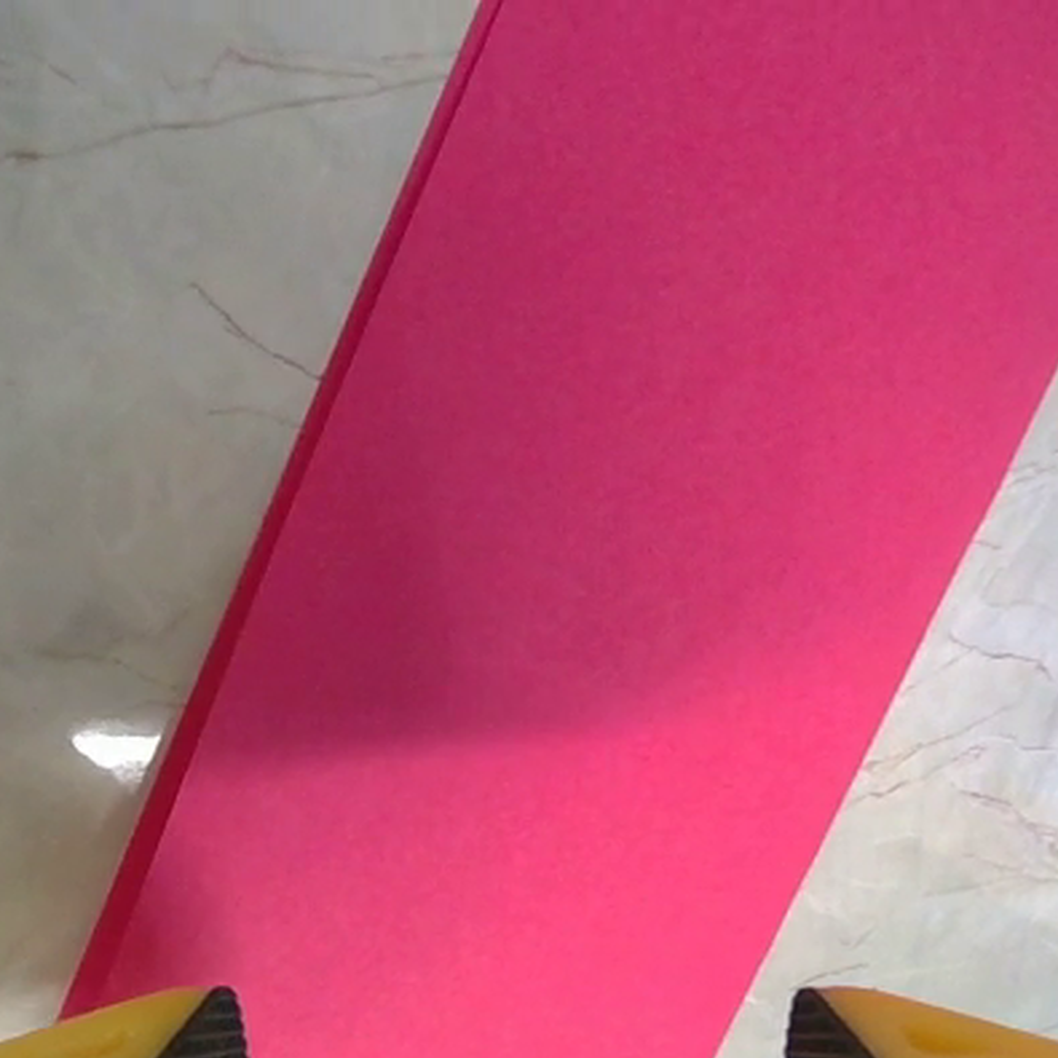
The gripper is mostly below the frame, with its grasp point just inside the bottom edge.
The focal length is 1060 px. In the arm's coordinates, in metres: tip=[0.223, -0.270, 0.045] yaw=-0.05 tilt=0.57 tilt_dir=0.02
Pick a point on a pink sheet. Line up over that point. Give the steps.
Pink sheet: at (729, 282)
Going straight down, the gripper lands at: (370, 879)
Gap right in the picture ≈ 0.045 m
Gap up in the picture ≈ 0.059 m
Picture right, in the arm's axes = (cos(yaw), sin(yaw)) = (cos(-0.05), sin(-0.05)) = (0.999, -0.050)
Picture up, in the arm's axes = (-sin(yaw), cos(yaw)) = (0.050, 0.999)
Move = gap right * picture right + gap up * picture up = 0.045 * (0.999, -0.050) + 0.059 * (0.050, 0.999) = (0.048, 0.057) m
Target = tip + move = (0.223, -0.270) + (0.048, 0.057) = (0.271, -0.213) m
Distance to move = sqrt(0.048^2 + 0.057^2) = 0.075 m
Already lined up (within 0.02 m)? 0.075 >= 0.02, so no
